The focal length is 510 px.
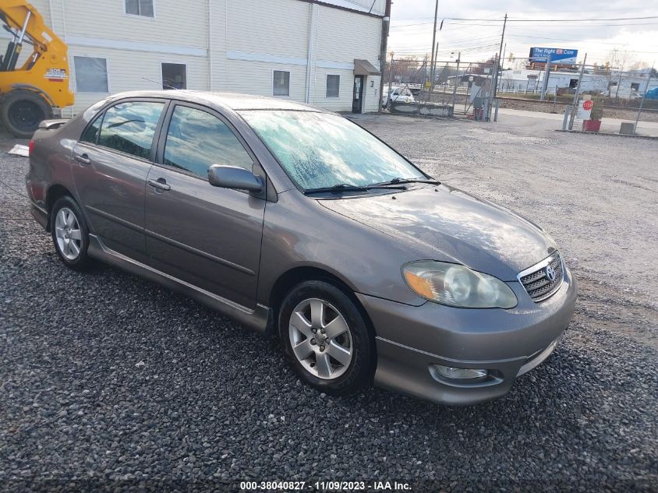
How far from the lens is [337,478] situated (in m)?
2.44

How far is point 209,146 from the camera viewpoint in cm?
357

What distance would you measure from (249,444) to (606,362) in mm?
2534

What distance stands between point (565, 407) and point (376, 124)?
2183 cm

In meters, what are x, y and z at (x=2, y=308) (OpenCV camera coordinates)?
(-2.47, 0.47, 3.89)

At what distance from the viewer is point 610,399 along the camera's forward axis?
3145 millimetres

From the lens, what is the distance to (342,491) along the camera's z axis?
2.37 meters

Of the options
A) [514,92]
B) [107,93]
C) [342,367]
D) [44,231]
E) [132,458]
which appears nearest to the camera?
[132,458]

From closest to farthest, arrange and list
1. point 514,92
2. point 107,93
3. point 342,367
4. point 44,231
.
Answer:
point 342,367
point 44,231
point 107,93
point 514,92

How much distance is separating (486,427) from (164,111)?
3.12 m

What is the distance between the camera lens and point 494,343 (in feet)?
8.48

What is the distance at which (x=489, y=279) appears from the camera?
2730mm

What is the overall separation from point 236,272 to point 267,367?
0.65 m

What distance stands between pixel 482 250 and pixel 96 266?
3469 mm

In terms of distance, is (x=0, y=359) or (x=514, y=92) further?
(x=514, y=92)

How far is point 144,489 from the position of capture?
2.30 metres

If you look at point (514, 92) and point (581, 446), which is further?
point (514, 92)

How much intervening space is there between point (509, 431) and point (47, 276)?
390cm

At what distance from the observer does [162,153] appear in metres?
3.77

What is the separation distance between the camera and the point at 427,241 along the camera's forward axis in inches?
112

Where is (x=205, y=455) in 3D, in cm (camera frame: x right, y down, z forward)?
(-60, 102, 251)

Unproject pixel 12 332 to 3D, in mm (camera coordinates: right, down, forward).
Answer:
(-2173, 594, 3531)

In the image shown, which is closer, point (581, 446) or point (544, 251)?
point (581, 446)
